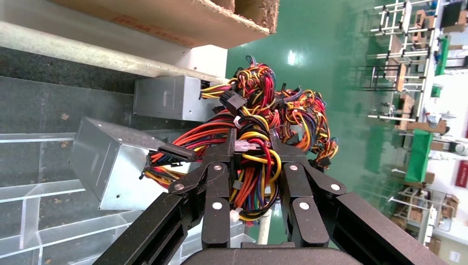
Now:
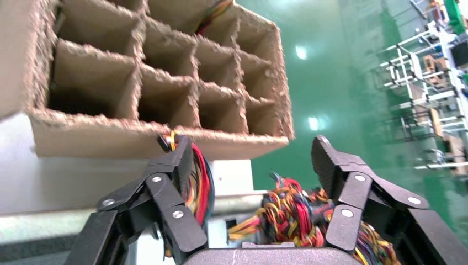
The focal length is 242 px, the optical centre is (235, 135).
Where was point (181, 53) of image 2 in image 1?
out of view
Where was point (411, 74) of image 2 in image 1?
[399, 24]
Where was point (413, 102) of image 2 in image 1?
[389, 55]
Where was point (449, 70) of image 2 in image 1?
[433, 29]
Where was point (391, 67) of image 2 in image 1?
[384, 12]
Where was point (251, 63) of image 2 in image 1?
out of view
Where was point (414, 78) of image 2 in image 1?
[400, 30]
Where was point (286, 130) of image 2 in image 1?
[269, 23]
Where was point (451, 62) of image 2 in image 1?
[439, 21]
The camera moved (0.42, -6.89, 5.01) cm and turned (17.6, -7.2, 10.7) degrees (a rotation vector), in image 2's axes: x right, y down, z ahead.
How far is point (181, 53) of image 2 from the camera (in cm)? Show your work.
In image 1: out of view, so can't triangulate
Depth by eye ≈ 45.8 cm
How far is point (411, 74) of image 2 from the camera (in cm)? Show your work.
In image 1: (399, 24)
Lens distortion: small
Without the rotation = (399, 24) rotated by (-17.6, 7.2, -10.7) degrees = (409, 69)
Shift in y = 69 - 74 = -5 px, too small to triangulate
Depth by eye ≈ 300.9 cm
